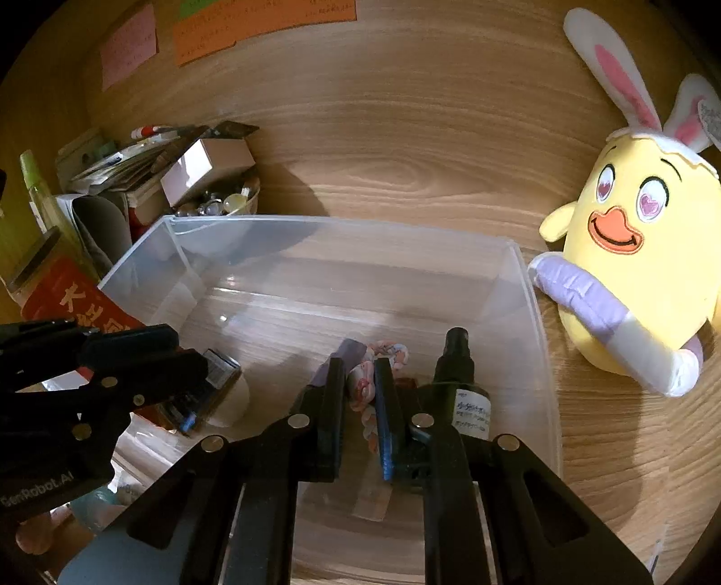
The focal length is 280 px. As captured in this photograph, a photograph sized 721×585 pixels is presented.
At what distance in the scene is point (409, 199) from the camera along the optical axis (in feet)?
0.83

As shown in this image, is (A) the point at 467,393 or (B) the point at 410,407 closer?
(B) the point at 410,407

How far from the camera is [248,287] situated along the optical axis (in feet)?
0.71

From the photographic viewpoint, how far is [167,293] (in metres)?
0.19

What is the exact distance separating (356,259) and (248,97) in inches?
8.14

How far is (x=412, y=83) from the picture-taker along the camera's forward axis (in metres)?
0.17

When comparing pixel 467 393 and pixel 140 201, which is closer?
pixel 467 393

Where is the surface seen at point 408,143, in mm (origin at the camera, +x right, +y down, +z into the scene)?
(47, -137, 214)

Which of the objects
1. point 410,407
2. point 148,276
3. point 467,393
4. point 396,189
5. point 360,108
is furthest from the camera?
point 396,189

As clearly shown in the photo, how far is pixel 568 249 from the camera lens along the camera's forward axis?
0.523 feet

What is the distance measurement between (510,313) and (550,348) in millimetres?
84

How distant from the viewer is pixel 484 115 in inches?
6.91

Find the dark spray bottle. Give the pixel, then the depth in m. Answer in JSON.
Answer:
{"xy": [460, 383], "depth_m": 0.122}

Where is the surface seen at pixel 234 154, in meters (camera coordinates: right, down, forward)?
(-0.118, -0.140, 0.225)

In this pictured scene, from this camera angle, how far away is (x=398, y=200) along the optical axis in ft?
0.85

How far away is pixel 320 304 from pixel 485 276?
4.77 inches

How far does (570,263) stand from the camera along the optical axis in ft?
0.44

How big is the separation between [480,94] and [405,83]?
0.06 meters
